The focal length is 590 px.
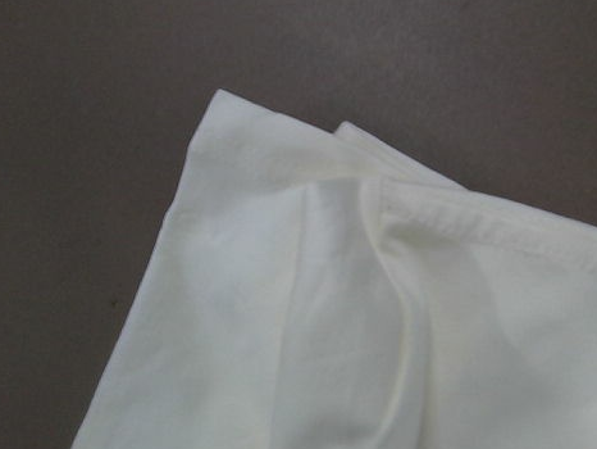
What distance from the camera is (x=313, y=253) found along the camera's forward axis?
178 mm

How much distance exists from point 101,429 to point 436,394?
106 mm

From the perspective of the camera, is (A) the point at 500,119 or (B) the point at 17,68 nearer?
(A) the point at 500,119

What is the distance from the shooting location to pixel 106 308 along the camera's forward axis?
203 mm

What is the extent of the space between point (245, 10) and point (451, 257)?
0.368 feet

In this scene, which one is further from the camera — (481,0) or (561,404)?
(481,0)

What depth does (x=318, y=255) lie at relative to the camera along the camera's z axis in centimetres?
17.8

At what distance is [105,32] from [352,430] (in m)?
0.163

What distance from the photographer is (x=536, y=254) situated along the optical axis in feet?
0.565

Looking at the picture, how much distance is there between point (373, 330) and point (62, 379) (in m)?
0.109

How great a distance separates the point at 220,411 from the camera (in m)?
0.182

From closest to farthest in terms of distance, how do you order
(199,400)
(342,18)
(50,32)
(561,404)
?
(561,404) → (199,400) → (342,18) → (50,32)

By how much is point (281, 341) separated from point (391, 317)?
3.4 centimetres

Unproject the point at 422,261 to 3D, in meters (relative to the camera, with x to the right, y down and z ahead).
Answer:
(0.038, 0.011, 0.178)

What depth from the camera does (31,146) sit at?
0.717 feet

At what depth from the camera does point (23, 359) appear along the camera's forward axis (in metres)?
0.206

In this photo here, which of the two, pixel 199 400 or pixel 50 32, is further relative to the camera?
pixel 50 32

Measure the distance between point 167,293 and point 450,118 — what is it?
108mm

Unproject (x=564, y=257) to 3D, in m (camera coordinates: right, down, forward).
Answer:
(0.078, 0.010, 0.171)

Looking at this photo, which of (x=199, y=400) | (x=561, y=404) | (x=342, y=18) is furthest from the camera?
(x=342, y=18)

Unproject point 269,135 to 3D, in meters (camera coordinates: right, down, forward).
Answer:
(-0.009, -0.029, 0.194)

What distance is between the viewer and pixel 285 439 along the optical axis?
0.170 metres

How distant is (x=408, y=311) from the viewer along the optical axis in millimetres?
174
